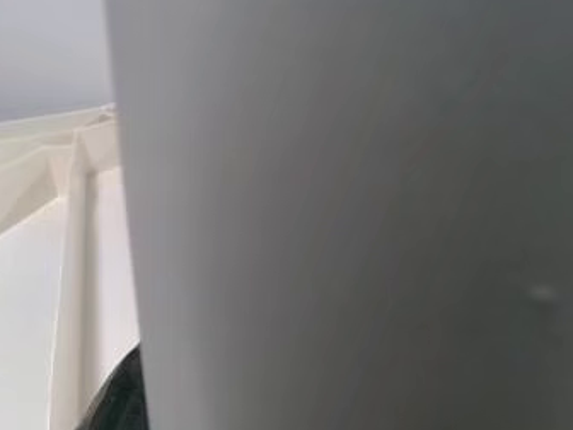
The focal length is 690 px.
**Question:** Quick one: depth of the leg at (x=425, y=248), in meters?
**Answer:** 0.048 meters

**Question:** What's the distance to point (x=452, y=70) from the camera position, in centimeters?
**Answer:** 4.5 centimeters

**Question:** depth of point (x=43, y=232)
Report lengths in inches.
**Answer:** 15.4 inches

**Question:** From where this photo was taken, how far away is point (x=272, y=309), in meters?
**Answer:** 0.050 meters

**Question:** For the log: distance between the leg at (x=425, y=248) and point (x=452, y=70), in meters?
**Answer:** 0.012 meters

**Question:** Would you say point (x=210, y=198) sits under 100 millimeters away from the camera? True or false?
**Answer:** true

